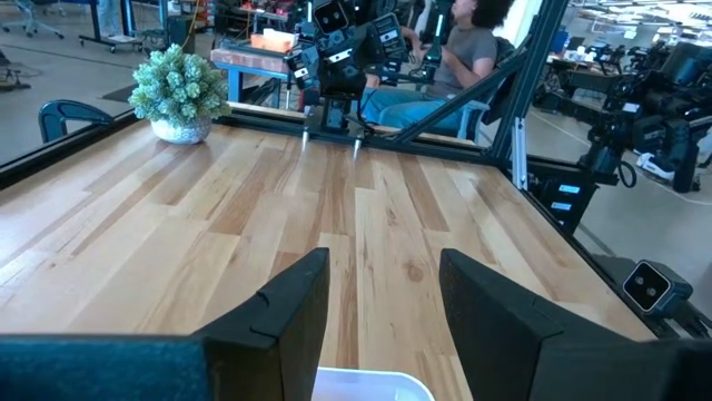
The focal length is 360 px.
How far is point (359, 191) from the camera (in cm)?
57.3
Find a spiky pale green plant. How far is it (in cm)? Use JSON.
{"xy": [179, 95], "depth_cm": 53.6}
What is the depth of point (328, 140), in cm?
75.5
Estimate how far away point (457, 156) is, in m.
0.79
